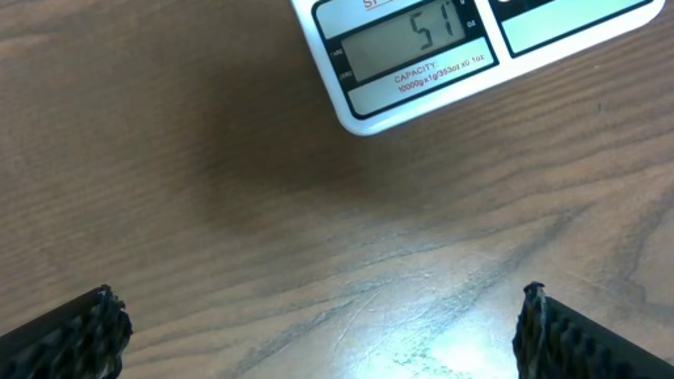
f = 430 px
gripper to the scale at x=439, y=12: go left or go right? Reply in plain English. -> To grasp the scale, the jaws have to slide right.
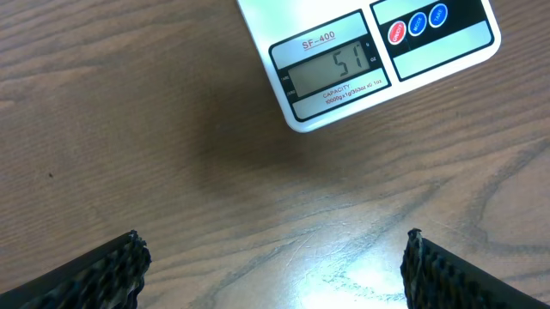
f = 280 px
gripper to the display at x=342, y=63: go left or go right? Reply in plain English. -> To grasp the display at x=342, y=63, the jaws have to slide right.
